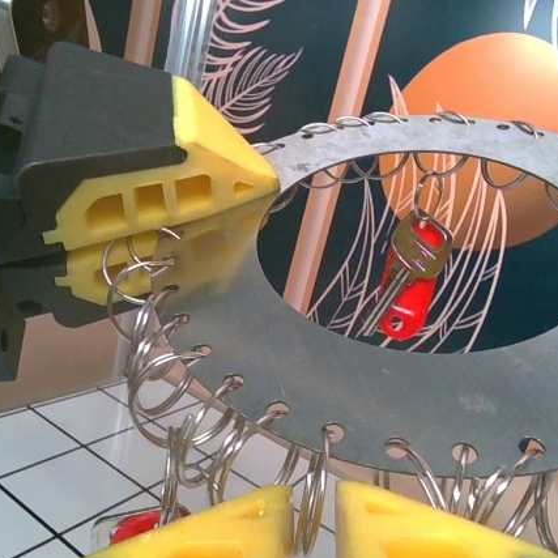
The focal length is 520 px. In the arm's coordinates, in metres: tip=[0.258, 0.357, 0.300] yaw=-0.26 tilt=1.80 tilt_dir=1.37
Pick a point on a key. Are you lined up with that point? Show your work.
Key: at (420, 242)
Going straight down, the gripper lands at: (316, 509)
Gap right in the image ≈ 0.024 m
Gap up in the image ≈ 0.084 m
Image right, in the arm's axes = (cos(yaw), sin(yaw)) = (cos(-0.26), sin(-0.26)) = (0.966, -0.257)
Image up, in the arm's axes = (-sin(yaw), cos(yaw)) = (0.257, 0.966)
Move = gap right × image right + gap up × image up = 0.024 × (0.966, -0.257) + 0.084 × (0.257, 0.966) = (0.045, 0.075) m
New position = tip + move = (0.258, 0.357) + (0.045, 0.075) = (0.303, 0.432) m
Length of the move = √(0.045² + 0.075²) = 0.087 m
Lined up (within 0.02 m)? 0.087 ≥ 0.02, so no
